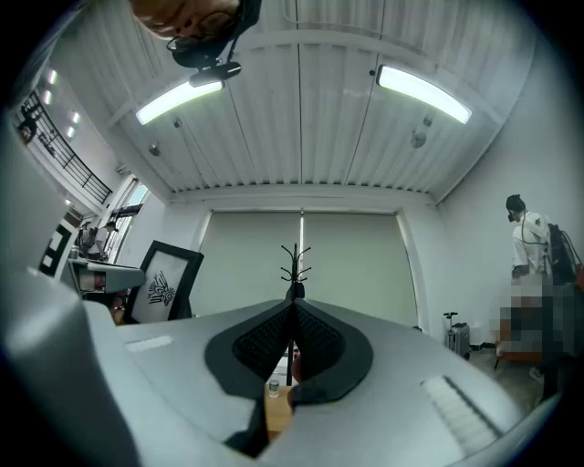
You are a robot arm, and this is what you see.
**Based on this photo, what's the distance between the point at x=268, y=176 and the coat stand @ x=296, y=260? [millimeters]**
From the point at x=268, y=176 to the coat stand @ x=296, y=260 it is 1468mm.

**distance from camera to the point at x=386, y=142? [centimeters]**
Seen from the camera, the point at x=386, y=142 lies at a depth of 142.1cm.

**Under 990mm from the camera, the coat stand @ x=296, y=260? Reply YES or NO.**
NO

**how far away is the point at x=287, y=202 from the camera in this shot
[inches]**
The camera is separated from the point at x=287, y=202 by 90.0in.

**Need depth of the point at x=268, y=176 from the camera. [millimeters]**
The depth of the point at x=268, y=176 is 2155mm.

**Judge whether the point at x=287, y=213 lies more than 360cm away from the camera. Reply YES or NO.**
NO

